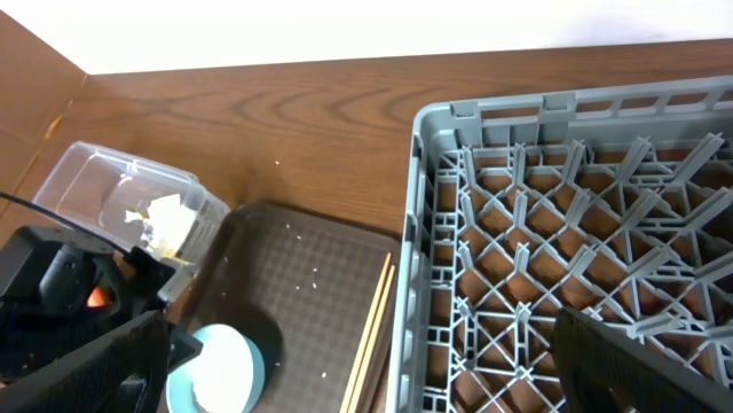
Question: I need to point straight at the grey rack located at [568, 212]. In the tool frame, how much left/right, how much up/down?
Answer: 0.219 m to the right and 0.102 m down

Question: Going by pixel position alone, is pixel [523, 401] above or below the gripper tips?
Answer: below

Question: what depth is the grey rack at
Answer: roughly 0.397 m

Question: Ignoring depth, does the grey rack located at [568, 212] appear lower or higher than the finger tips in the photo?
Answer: higher

